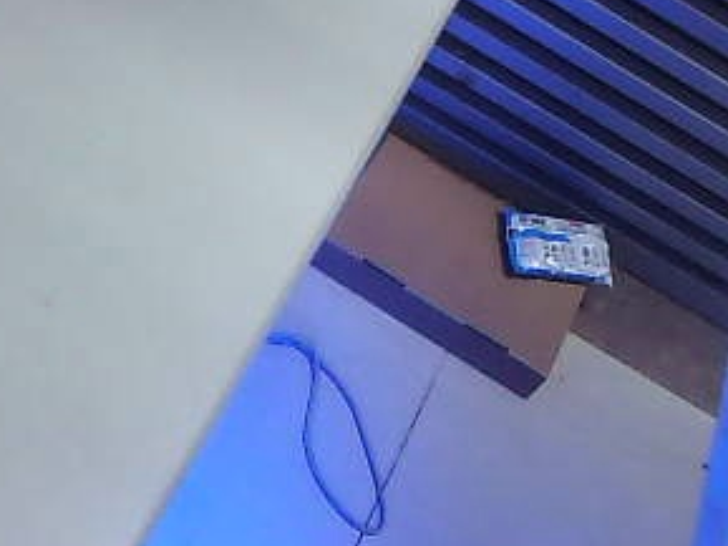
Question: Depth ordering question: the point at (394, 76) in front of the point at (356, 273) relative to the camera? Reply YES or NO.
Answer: YES.

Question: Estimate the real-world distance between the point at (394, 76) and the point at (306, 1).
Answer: 30 millimetres.

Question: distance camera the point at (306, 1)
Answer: 289 millimetres.

